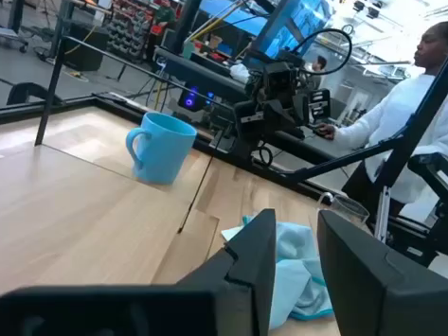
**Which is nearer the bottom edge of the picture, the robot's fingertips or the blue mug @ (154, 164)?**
The robot's fingertips

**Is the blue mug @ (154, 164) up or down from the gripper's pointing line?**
Down

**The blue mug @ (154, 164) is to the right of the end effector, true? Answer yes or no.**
No

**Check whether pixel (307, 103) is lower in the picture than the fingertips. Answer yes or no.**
No

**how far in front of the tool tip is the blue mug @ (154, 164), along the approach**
~30.3 cm

